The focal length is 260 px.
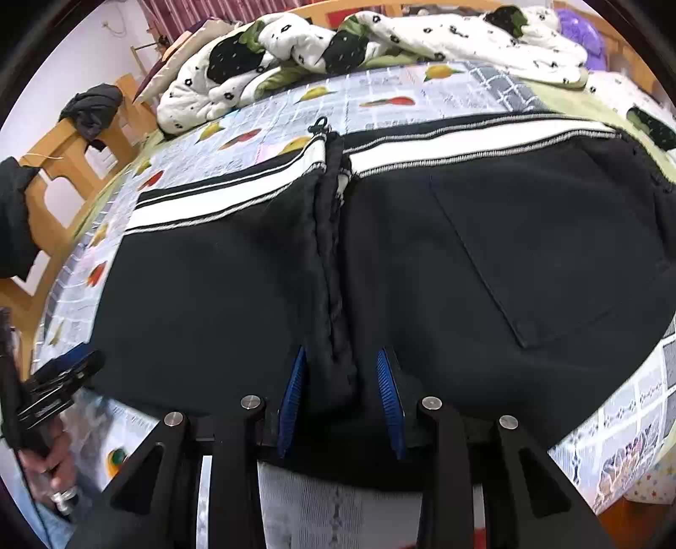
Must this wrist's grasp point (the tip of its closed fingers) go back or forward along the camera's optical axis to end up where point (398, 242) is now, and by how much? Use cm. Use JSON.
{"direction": "forward", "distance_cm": 2.9}

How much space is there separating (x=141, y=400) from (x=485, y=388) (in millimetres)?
230

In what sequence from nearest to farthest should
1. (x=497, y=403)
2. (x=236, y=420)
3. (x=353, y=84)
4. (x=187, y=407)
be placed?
(x=236, y=420)
(x=497, y=403)
(x=187, y=407)
(x=353, y=84)

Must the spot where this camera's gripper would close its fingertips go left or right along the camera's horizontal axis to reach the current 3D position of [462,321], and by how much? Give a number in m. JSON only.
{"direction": "right", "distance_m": 0.060}

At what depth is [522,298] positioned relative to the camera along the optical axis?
0.388 feet

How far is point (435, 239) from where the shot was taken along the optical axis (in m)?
0.153

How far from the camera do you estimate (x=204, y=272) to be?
185 millimetres

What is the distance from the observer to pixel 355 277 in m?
0.150

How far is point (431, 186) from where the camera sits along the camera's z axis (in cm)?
17.2

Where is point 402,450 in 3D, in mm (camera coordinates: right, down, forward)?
(17, 47, 64)

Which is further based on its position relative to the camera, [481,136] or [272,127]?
[272,127]

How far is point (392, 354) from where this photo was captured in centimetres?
10.6

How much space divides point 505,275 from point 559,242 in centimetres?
5.4

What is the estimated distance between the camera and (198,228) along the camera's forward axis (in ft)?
0.697

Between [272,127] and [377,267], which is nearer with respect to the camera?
[377,267]

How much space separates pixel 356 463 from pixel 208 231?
212 mm

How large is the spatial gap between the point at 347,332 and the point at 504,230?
0.391ft

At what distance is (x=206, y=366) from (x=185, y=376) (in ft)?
0.068

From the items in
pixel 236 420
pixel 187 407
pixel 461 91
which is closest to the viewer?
pixel 236 420

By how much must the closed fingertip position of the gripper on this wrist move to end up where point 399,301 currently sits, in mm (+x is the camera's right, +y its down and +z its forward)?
(30, -29, 9)

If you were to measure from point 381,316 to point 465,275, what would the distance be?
54mm

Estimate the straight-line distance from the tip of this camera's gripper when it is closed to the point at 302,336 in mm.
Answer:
27

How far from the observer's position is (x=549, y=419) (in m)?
0.080

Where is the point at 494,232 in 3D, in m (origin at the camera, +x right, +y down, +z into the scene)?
(0.097, -0.035, 0.144)

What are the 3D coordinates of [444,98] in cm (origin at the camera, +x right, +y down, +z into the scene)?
(15.2, -28.4, 29.3)

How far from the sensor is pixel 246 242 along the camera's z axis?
0.189m

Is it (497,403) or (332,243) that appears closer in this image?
(497,403)
